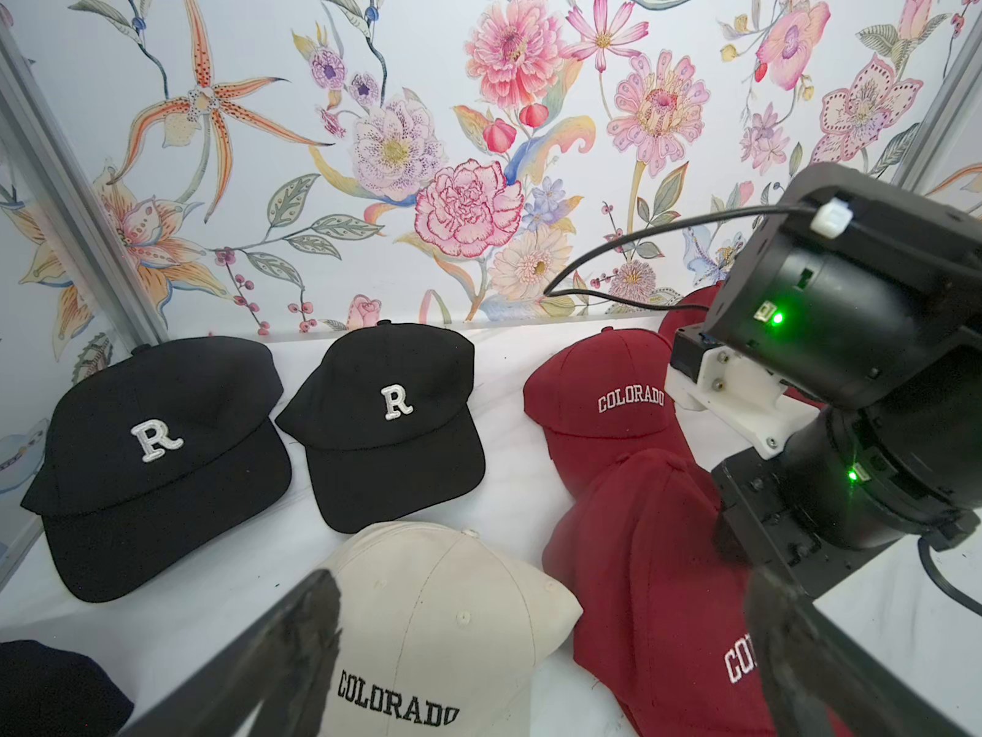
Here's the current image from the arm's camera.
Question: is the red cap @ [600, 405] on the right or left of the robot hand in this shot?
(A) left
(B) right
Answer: B

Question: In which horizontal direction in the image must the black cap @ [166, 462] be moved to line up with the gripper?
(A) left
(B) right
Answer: B

